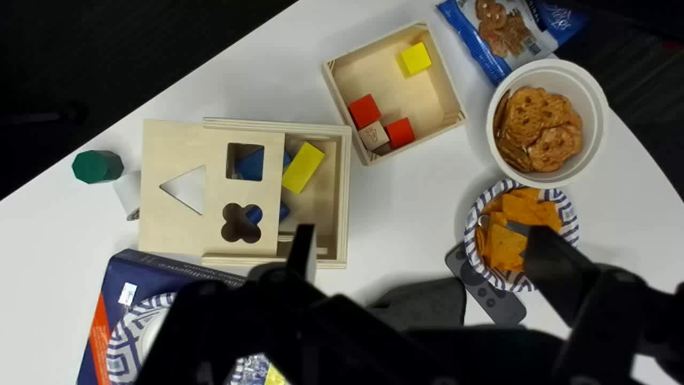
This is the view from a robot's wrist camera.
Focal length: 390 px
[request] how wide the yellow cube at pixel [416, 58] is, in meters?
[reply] 0.040
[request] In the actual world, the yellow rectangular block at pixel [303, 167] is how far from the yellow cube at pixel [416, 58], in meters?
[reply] 0.197
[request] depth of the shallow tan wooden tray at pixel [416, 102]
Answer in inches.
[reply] 20.3
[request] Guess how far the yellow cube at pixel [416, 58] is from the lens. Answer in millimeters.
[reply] 492
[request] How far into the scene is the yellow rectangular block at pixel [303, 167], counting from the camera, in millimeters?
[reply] 473
